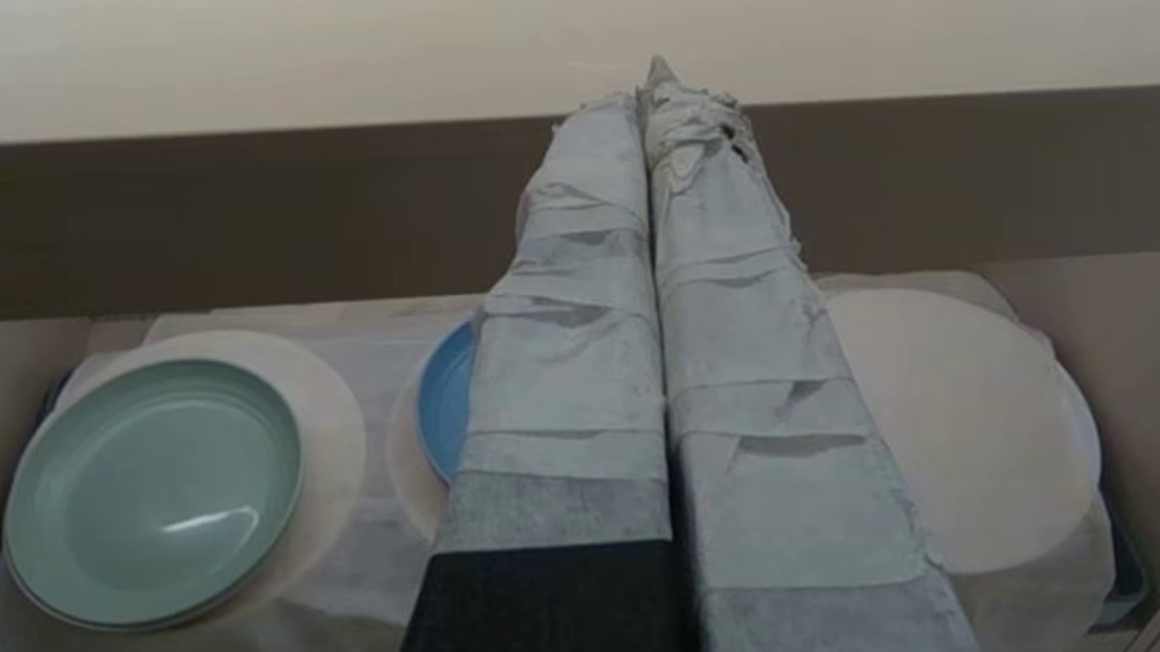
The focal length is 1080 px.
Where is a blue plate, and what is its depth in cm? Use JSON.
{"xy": [441, 394], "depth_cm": 75.6}
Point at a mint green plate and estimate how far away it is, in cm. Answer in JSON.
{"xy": [158, 481], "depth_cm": 72.5}
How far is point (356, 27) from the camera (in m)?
0.412
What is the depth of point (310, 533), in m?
0.703
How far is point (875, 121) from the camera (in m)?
0.384
